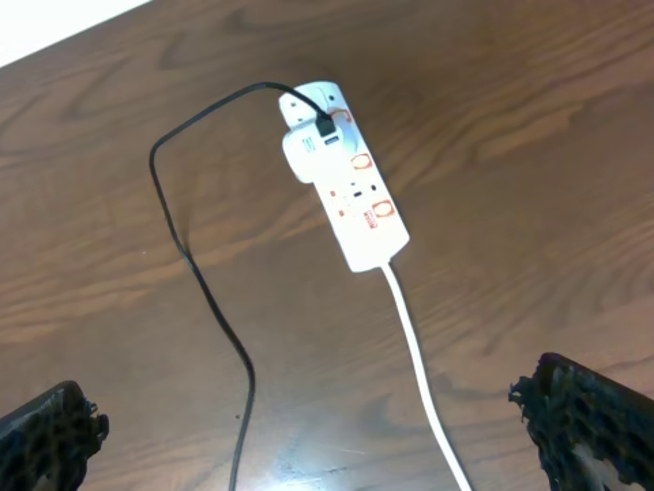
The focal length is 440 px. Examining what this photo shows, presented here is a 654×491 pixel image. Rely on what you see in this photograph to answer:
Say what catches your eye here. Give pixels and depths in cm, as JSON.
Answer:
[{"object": "charger", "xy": [209, 295], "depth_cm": 45.9}, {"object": "socket", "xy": [348, 191], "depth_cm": 44.3}]

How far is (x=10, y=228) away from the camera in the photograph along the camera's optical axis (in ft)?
1.600

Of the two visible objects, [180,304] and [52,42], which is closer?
[180,304]

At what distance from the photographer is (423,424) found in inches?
16.79

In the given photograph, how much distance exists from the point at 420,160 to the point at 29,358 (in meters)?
0.474

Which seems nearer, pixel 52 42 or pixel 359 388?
pixel 359 388

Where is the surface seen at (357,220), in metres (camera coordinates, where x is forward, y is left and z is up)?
(0.439, -0.029, 0.025)

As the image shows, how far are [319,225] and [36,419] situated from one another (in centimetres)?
40.0

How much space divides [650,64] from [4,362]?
2.491 ft

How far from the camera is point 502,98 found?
19.02 inches

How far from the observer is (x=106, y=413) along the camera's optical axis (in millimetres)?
443

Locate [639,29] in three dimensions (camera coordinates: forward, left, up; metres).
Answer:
(0.488, -0.330, 0.229)

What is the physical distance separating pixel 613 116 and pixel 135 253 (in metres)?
0.524

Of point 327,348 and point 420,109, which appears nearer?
point 327,348

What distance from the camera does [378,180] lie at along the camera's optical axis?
450mm

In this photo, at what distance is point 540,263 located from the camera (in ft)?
1.473

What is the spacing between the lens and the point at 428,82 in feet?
1.615

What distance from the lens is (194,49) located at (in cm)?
51.7
